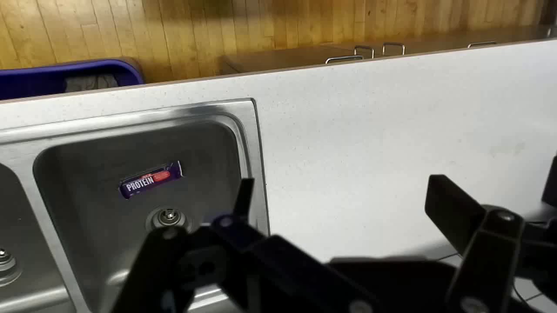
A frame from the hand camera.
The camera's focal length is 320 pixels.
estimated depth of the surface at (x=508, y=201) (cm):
102.0
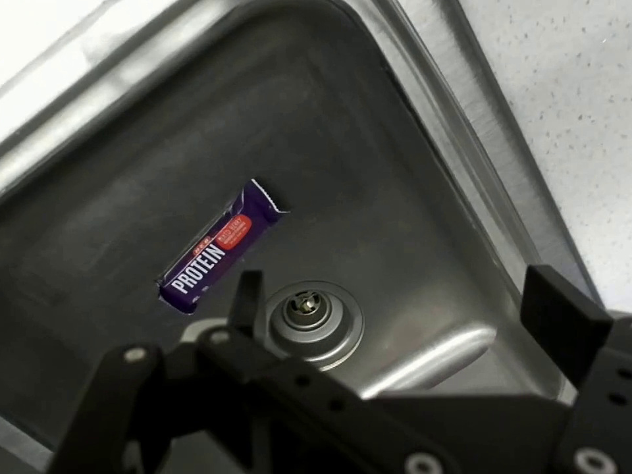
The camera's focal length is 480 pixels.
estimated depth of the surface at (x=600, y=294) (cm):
40.8
